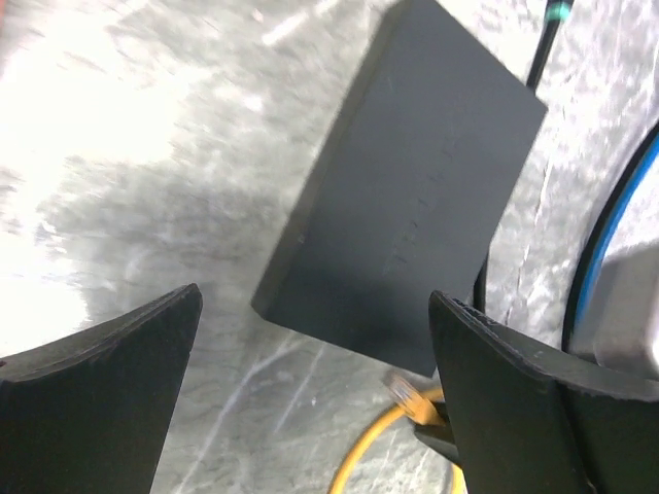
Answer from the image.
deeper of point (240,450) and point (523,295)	Point (523,295)
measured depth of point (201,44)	16.3 cm
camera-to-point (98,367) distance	8.5 cm
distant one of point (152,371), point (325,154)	Point (325,154)
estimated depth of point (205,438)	18.8 cm
